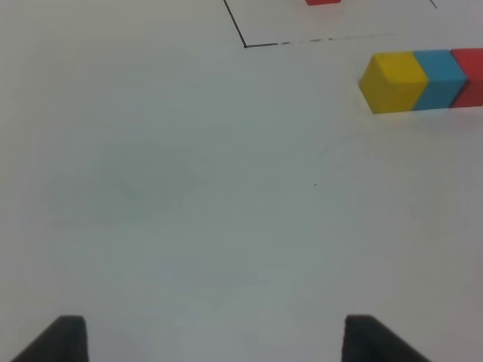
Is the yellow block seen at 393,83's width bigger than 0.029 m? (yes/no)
yes

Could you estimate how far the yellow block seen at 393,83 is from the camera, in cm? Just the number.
45.9

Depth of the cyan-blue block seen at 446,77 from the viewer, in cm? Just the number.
46.7

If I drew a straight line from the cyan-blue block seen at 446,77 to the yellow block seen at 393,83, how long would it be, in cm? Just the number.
5.0

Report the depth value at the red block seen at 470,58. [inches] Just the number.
19.1

